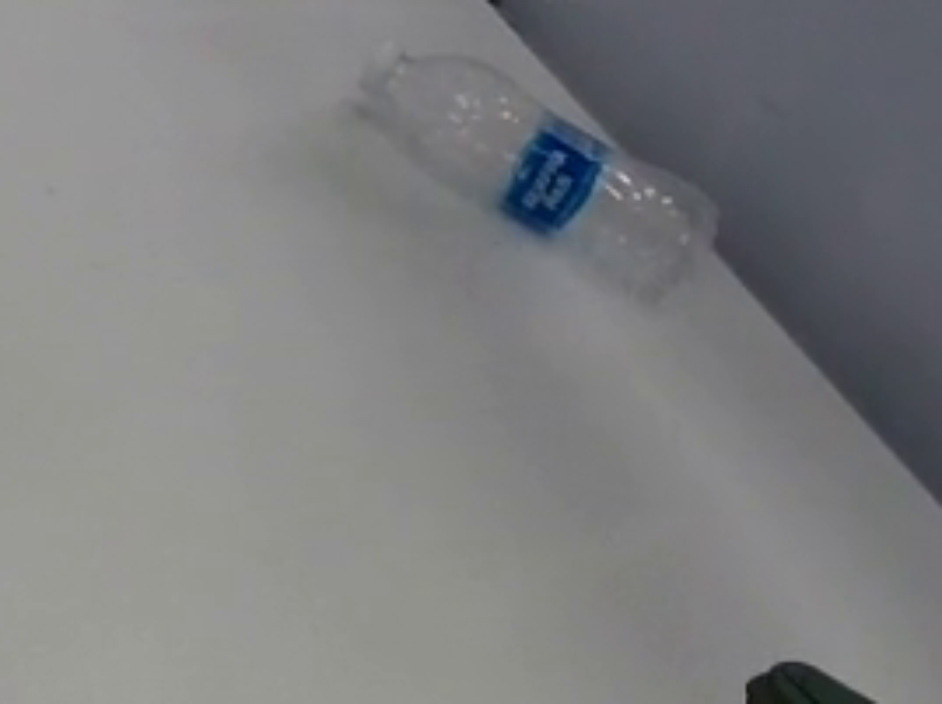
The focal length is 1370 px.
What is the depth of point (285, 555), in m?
0.56
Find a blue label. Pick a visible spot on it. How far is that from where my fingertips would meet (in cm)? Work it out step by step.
Where the fingertips would meet: pixel (365, 680), depth ≈ 14.9 cm
Blue label: pixel (555, 180), depth ≈ 79.0 cm
Forward = object depth - fingertip depth = 79.0 - 14.9 = 64.1 cm
Right of the fingertips ≈ 8.4 cm
Down from the fingertips ≈ -21.8 cm
Total distance = sqrt(forward^2 + right^2 + down^2) = sqrt(64.1^2 + 8.4^2 + (-21.8)^2) = 68.2 cm
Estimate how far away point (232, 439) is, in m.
0.59
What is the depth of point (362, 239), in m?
0.73
